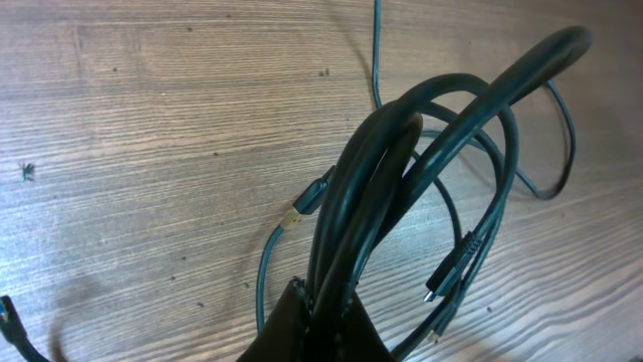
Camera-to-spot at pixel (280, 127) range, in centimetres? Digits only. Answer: 27.3
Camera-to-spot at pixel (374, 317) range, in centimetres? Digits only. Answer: 28.1
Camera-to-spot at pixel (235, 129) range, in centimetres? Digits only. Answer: 25.8
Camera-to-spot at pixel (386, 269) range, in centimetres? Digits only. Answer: 29.3
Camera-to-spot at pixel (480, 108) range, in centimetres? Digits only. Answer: 8.7
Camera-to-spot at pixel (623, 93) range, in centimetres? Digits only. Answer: 51.2
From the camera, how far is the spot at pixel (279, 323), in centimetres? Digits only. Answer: 6.8
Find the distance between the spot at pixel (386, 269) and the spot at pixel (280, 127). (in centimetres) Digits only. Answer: 15.6
